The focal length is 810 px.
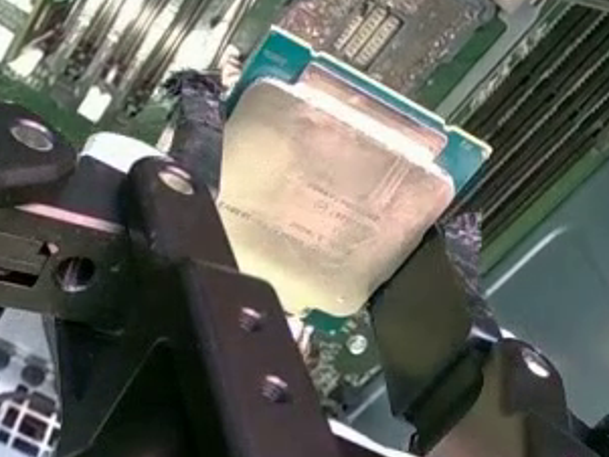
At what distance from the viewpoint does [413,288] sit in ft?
0.489

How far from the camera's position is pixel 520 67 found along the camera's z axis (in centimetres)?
24.9

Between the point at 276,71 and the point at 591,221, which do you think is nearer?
the point at 276,71

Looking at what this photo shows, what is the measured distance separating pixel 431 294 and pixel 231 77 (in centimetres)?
12.7

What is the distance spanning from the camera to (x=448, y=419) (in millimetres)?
124

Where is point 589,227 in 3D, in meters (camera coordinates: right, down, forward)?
(0.090, 0.000, 0.261)

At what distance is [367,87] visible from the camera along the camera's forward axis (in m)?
0.140

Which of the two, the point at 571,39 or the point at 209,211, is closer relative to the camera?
the point at 209,211

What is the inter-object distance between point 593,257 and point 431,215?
0.125m

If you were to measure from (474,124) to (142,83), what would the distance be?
0.105 meters

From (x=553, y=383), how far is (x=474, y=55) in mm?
148

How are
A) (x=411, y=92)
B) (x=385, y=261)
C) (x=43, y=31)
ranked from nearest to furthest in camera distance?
(x=385, y=261)
(x=43, y=31)
(x=411, y=92)

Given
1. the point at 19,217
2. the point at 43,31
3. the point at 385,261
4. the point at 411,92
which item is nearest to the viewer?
the point at 19,217

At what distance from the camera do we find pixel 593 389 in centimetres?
22.4

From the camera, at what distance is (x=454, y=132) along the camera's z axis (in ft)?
0.476

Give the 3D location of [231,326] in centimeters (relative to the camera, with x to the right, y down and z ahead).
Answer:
(-0.8, 1.0, 8.2)

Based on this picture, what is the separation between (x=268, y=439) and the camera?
2.77 inches

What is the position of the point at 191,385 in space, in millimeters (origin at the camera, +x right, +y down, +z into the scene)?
(-11, 15, 77)

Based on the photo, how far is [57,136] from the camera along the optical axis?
0.105 m

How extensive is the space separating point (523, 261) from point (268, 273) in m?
0.151

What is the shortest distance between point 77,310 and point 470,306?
0.064 metres

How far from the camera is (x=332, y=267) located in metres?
0.155

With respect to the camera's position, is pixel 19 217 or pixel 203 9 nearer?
pixel 19 217
